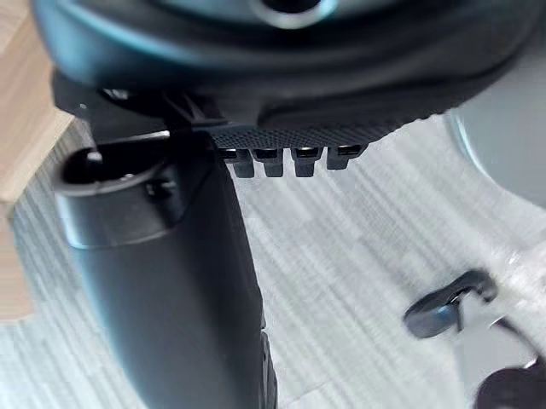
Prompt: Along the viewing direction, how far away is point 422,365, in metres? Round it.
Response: Roughly 0.56 m from the viewpoint.

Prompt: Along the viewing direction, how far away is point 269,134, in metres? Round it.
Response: Roughly 0.07 m from the viewpoint.

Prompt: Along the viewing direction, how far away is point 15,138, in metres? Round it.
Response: Roughly 0.90 m from the viewpoint.

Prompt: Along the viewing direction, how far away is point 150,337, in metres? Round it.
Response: Roughly 0.05 m from the viewpoint.

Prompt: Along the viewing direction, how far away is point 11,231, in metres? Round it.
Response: Roughly 0.93 m from the viewpoint.

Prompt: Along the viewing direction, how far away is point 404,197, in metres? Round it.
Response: Roughly 0.57 m from the viewpoint.

